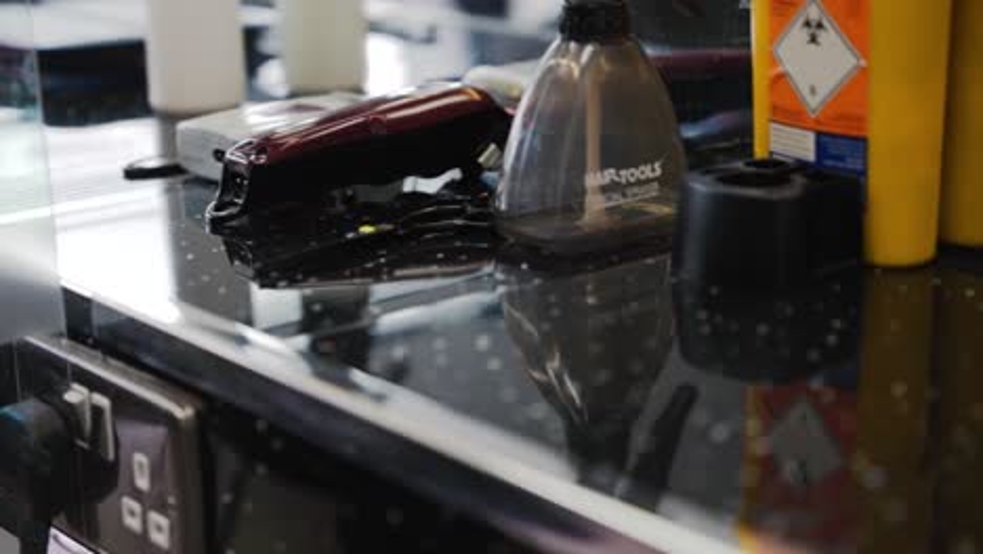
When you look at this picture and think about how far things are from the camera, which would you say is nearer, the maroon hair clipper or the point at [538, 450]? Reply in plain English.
Depth-wise, of the maroon hair clipper and the point at [538, 450], the nearer is the point at [538, 450].
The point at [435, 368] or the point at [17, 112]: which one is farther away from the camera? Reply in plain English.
Given the point at [435, 368] and the point at [17, 112], the farther one from the lens is the point at [17, 112].
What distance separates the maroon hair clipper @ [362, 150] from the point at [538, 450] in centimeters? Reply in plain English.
The straight-line distance between the maroon hair clipper @ [362, 150] and the point at [538, 450] is 33.6 cm.
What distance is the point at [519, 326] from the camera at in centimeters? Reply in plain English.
The range from the camera to the point at [519, 326] is 108.4 cm.
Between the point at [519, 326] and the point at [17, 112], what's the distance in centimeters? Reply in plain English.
The estimated distance from the point at [17, 112] to the point at [519, 326] is 29.8 cm.
